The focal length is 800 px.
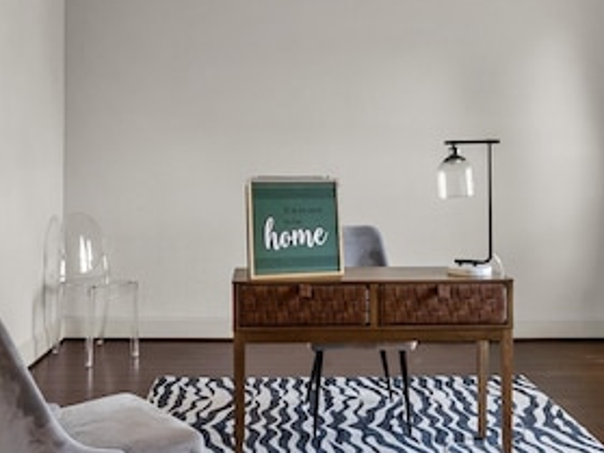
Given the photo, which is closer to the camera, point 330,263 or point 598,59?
point 330,263

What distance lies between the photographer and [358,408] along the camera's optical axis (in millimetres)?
3948

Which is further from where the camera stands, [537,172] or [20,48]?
[537,172]

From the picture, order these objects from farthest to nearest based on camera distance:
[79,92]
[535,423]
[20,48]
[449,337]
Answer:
[79,92]
[20,48]
[535,423]
[449,337]

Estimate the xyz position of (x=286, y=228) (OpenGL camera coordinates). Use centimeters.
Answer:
(-6, 0, -306)

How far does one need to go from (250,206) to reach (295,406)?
4.56ft

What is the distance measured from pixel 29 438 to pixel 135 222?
3.65m

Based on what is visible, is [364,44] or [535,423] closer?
[535,423]

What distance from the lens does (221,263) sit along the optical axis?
554cm

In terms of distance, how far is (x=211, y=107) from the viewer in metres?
5.46

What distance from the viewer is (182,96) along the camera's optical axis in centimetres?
545

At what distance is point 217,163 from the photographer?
5.50 m

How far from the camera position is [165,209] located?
5.51 m

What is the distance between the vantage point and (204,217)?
5.52 m

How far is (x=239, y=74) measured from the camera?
545 cm

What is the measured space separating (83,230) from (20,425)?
10.7ft

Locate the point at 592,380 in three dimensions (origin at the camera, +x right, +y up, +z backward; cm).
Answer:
(159, -84, -456)

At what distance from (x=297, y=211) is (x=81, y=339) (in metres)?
2.99

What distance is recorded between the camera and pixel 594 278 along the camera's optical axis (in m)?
5.61

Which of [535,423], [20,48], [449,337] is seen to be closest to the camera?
[449,337]

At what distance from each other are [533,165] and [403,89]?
1033 mm

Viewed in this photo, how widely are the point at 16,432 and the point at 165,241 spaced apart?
142 inches

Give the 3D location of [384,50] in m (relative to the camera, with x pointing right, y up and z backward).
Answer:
(0.56, 1.22, -5.47)
